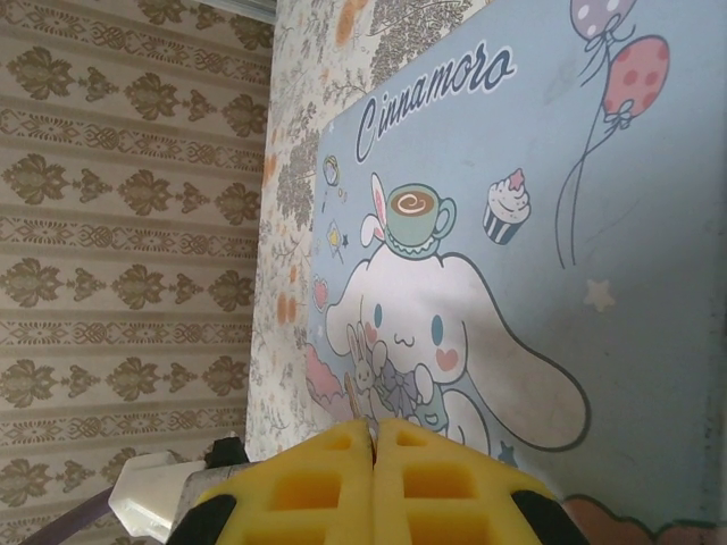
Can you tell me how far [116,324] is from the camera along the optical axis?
2.148 ft

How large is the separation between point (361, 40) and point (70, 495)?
0.731 m

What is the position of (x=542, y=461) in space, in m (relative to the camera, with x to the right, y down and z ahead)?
(0.036, 0.039, 0.090)

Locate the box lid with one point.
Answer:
[546, 262]

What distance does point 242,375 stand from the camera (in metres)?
0.741

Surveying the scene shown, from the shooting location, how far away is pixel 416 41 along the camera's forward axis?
0.930 ft

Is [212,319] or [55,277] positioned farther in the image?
[212,319]

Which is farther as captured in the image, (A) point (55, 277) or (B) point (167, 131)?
(B) point (167, 131)

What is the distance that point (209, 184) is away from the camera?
2.287ft

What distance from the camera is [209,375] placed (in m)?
0.718

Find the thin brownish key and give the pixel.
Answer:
(353,395)

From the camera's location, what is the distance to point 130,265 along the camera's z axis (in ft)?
2.157

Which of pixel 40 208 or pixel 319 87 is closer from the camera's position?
pixel 319 87

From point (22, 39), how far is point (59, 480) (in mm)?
615

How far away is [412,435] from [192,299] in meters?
0.679

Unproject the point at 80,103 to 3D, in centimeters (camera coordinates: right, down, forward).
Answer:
(-40.2, -23.6, 61.4)

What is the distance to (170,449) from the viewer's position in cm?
70.1

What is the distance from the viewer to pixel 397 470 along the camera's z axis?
0.070 m

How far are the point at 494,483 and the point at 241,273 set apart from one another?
701 millimetres
